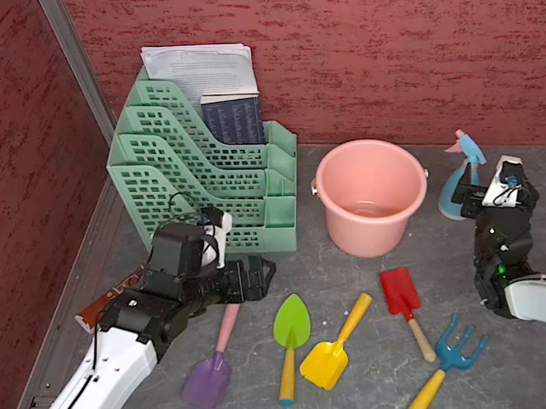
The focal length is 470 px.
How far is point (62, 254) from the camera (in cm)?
102.3
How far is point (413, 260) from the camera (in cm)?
102.5
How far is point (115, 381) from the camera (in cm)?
48.6
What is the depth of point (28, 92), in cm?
89.7
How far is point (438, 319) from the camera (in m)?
0.94
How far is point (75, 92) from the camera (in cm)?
108.0
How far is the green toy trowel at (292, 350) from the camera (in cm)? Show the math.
Actual size ≈ 21.2 cm
Endpoints: (292, 293), (292, 406)
Apparent size = 406 - 293 = 113 px
Distance = focal length · actual size / apparent size = 470 · 21.2 / 113 = 88.2 cm
